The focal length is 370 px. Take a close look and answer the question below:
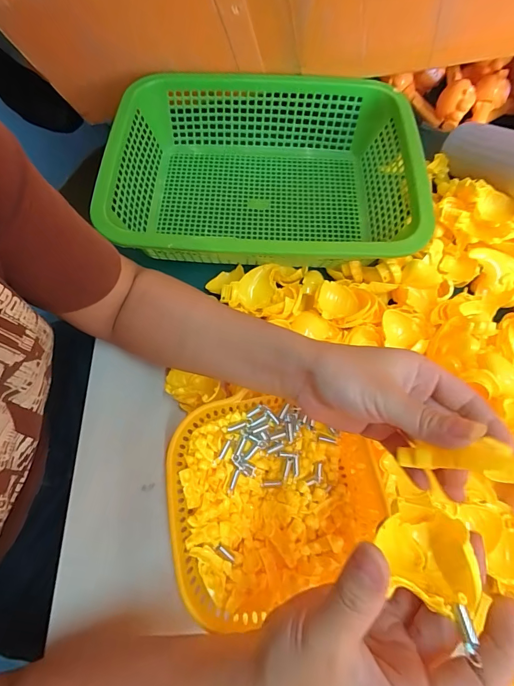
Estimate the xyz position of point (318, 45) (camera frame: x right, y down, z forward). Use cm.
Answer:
(8.3, -40.9, 46.9)

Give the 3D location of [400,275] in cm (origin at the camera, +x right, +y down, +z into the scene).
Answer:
(14.8, -7.3, 38.8)

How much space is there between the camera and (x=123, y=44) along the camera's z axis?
403 mm

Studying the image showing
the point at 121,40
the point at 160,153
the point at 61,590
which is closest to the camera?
the point at 61,590

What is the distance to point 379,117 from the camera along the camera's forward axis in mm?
452

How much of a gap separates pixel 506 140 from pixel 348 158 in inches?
7.15

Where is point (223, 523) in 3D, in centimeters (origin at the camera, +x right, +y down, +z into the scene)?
(-2.9, 14.5, 31.9)

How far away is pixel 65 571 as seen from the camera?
0.34 meters

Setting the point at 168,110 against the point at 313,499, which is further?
the point at 168,110

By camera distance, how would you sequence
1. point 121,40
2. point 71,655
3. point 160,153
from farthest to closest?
point 160,153 > point 121,40 > point 71,655

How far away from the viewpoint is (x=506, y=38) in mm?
381

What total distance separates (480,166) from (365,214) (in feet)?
0.46

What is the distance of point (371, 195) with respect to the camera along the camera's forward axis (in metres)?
0.47

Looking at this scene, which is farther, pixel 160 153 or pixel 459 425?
pixel 160 153

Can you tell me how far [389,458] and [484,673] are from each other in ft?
0.53

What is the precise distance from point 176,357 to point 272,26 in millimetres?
455

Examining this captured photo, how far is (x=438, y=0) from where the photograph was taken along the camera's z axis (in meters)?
0.42

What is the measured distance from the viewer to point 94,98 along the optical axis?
480 mm

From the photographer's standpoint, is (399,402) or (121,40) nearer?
(399,402)

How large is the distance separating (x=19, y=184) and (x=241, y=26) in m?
0.33

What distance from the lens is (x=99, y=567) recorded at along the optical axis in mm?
347

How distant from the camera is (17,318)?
0.793ft

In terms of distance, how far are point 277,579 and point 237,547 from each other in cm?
3.9
